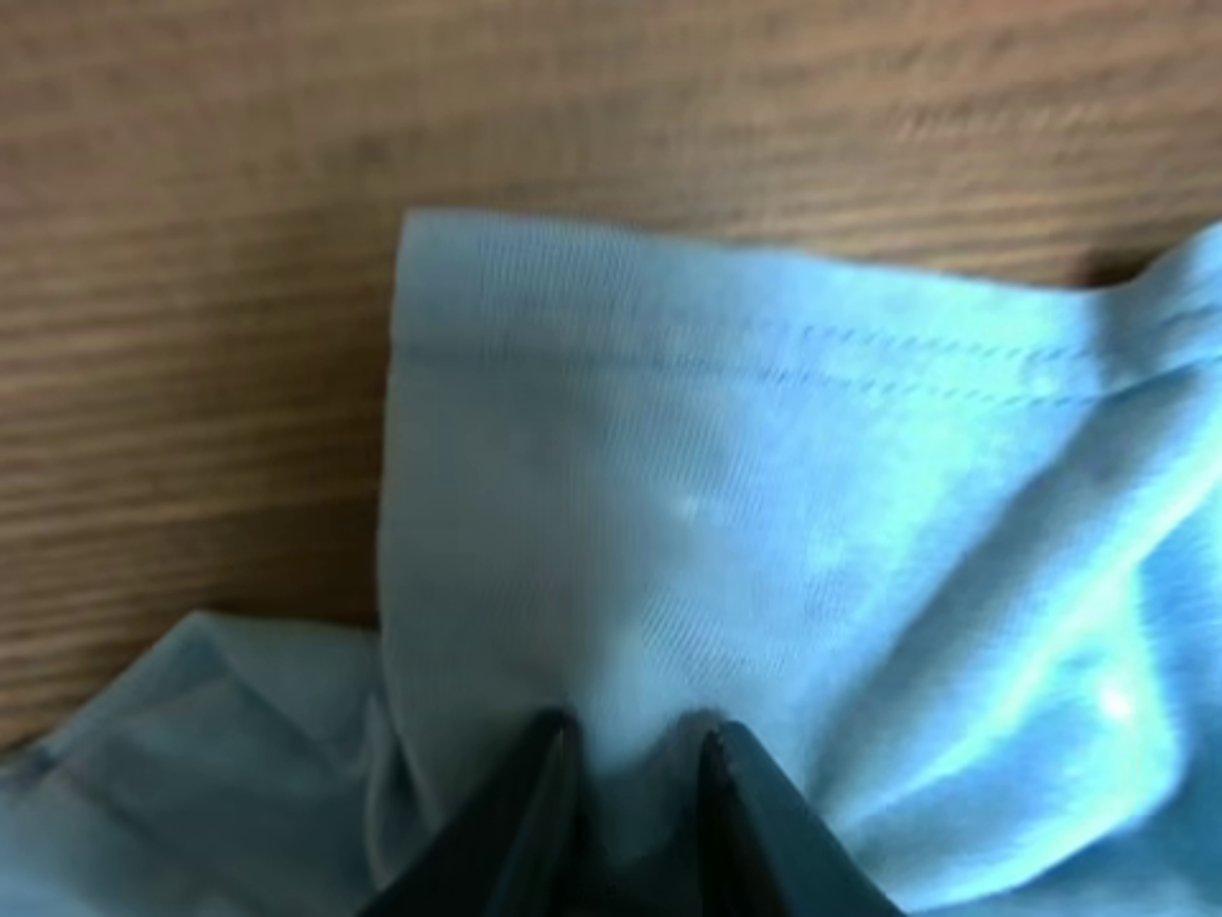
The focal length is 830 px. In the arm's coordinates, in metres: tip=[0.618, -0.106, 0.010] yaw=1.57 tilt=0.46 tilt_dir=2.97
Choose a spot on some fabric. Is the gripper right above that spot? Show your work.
Fabric: at (1001, 533)
Going straight down, the gripper lands at: (635, 747)
Error right in the picture ≈ 0.044 m
Error up in the picture ≈ 0.025 m
Picture right, in the arm's axes = (cos(yaw), sin(yaw)) = (cos(1.57), sin(1.57)) = (0.001, 1.000)
Picture up, in the arm's axes = (-sin(yaw), cos(yaw)) = (-1.000, 0.001)
Move = error right × picture right + error up × picture up = 0.044 × (0.001, 1.000) + 0.025 × (-1.000, 0.001) = (-0.025, 0.044) m
Target = tip + move = (0.618, -0.106) + (-0.025, 0.044) = (0.593, -0.062) m
Length of the move = √((-0.025)² + 0.044²) = 0.051 m
Lined up (within 0.02 m)? 0.051 ≥ 0.02, so no
